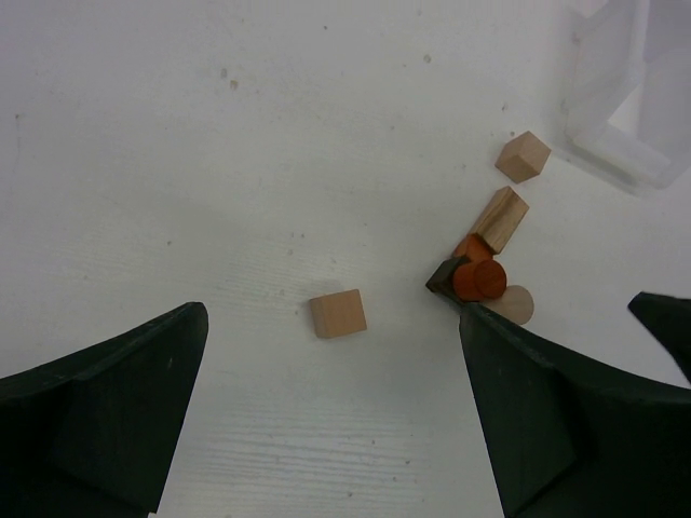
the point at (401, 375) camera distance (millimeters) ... 334
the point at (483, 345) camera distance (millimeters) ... 126
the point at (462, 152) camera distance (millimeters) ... 388
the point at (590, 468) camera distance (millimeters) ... 67
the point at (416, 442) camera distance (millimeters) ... 330
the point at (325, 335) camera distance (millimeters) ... 305
